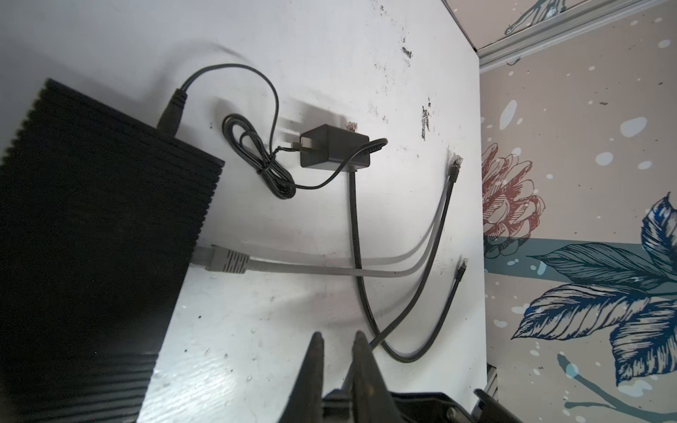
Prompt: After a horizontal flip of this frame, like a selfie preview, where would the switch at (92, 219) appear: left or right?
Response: right

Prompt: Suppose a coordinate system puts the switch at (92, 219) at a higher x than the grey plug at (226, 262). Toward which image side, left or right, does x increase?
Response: left

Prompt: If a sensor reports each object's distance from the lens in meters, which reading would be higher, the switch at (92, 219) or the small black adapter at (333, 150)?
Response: the small black adapter

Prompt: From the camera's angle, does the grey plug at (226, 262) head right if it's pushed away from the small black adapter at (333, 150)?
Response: no

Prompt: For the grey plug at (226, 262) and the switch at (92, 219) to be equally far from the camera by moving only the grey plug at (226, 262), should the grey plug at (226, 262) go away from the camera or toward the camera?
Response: toward the camera

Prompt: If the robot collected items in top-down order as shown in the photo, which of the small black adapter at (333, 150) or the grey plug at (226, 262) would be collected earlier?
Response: the small black adapter

